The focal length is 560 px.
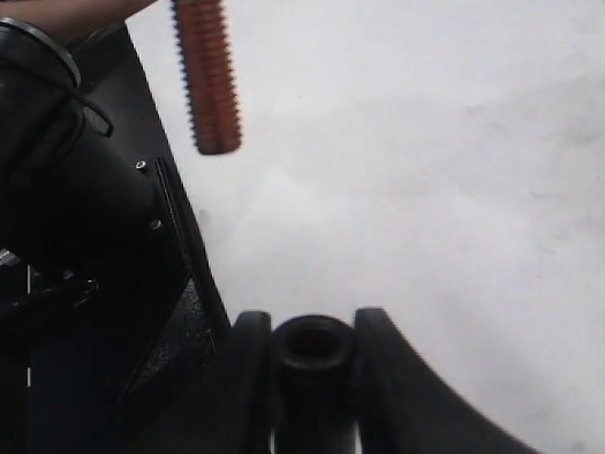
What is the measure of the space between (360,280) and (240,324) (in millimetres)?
225

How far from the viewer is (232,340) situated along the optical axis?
0.338ft

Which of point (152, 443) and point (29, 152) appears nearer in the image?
point (152, 443)

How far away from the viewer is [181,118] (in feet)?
1.603

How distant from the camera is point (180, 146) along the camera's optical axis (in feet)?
1.529

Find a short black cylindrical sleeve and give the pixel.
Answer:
(316,403)

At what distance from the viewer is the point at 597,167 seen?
311 mm

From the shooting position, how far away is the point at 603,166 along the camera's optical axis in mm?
310

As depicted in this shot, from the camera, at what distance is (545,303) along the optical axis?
28.2 cm

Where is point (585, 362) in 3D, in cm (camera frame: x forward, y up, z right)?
(26.0, -6.1, 12.8)

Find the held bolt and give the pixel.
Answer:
(203,70)

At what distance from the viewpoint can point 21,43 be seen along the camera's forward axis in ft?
1.086

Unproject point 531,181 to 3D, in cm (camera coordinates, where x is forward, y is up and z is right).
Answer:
(32.2, 2.6, 13.1)

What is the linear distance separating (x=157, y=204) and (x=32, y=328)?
0.118m

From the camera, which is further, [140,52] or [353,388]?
[140,52]

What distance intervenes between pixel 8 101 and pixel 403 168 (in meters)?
0.238

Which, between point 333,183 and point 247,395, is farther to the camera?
point 333,183

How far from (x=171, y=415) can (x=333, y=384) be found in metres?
0.034

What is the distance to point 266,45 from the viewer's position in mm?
503
